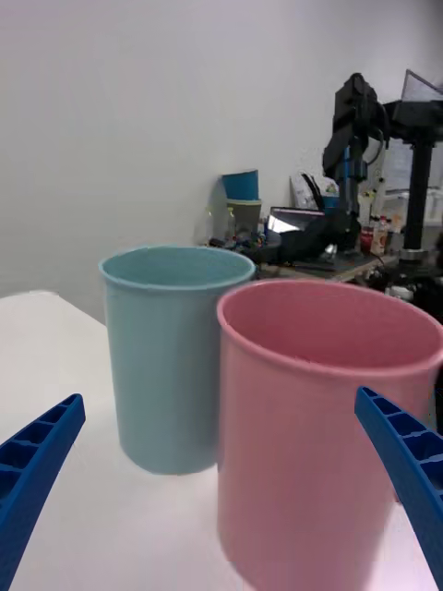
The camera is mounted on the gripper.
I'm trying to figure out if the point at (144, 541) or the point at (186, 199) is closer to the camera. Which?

point at (144, 541)

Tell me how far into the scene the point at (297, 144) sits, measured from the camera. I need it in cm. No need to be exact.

242

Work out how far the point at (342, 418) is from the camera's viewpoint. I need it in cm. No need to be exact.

21

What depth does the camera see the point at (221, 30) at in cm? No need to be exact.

172

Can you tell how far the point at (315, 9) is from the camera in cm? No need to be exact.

217

